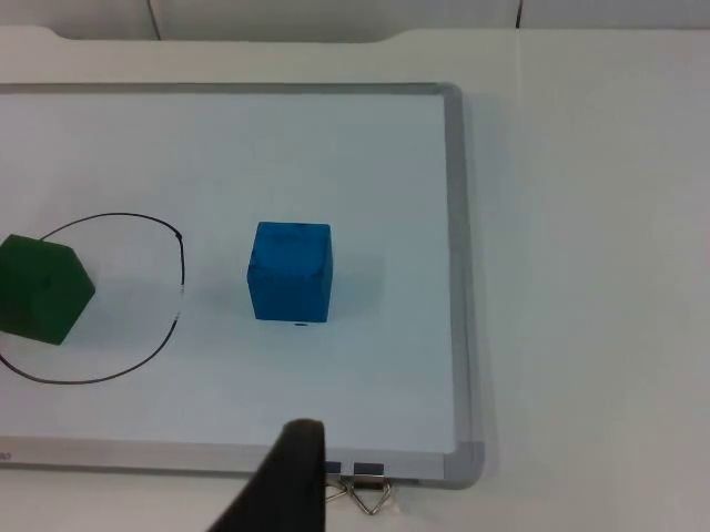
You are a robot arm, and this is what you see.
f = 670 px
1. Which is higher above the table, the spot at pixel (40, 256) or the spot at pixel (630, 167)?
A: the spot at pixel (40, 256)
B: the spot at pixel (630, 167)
A
